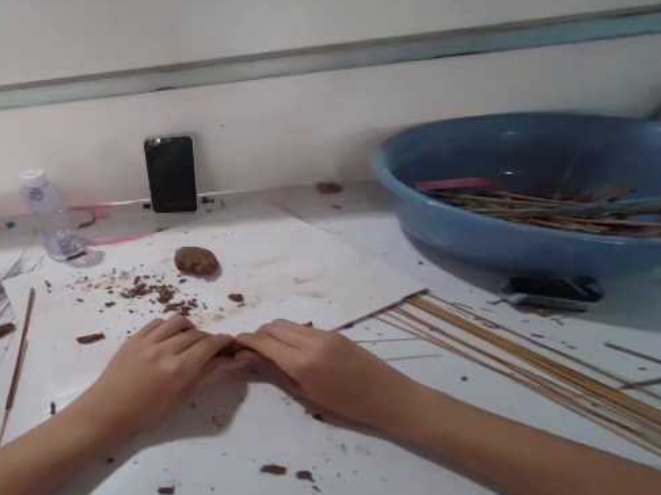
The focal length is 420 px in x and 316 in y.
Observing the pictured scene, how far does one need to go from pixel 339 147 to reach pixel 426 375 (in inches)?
19.72

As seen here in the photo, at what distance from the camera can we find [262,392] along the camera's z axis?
0.420 metres

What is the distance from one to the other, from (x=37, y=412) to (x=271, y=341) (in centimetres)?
25.3

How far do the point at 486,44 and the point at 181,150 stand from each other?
0.399 meters

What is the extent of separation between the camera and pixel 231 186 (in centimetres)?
77.9

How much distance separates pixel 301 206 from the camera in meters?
0.753

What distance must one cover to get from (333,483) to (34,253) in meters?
0.550

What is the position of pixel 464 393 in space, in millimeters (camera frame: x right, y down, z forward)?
(112, 181, 478)

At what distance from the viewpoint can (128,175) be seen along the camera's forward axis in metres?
0.666

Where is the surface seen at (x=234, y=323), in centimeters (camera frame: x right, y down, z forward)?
(-10.1, 11.6, 48.5)

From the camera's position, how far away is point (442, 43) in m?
0.650

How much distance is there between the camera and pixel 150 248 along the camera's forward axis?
600 millimetres

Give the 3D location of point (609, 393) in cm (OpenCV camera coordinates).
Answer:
(22.5, 17.6, 51.9)

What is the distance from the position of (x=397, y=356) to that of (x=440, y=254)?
23.4 centimetres

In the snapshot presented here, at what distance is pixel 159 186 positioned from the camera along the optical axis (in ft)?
2.179

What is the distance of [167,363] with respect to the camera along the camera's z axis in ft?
1.070

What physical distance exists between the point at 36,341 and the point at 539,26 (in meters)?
0.783

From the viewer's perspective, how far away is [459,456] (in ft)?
1.250
